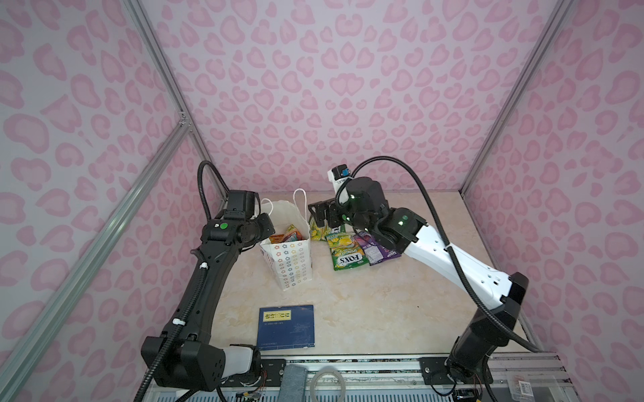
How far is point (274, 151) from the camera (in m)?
1.083
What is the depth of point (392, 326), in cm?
84.1
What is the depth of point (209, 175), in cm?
112.1
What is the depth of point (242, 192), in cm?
57.2
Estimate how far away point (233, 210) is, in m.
0.571
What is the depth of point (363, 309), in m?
0.875
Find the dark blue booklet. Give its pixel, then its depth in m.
(291, 322), 0.841 m
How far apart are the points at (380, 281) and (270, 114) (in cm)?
75.8
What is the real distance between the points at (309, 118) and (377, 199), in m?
0.611
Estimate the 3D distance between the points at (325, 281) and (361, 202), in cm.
51.1
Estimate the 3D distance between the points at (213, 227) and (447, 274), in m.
0.470
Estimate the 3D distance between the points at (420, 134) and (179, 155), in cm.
94.1
